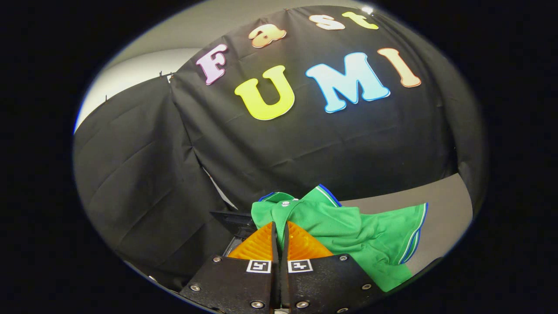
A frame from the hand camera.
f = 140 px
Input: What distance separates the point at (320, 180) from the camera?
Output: 0.836 meters
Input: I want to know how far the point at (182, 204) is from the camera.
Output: 0.733 meters
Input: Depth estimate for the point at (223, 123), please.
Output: 0.808 meters
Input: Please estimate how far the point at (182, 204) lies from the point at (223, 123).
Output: 0.671 meters
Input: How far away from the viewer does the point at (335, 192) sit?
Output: 0.843 meters
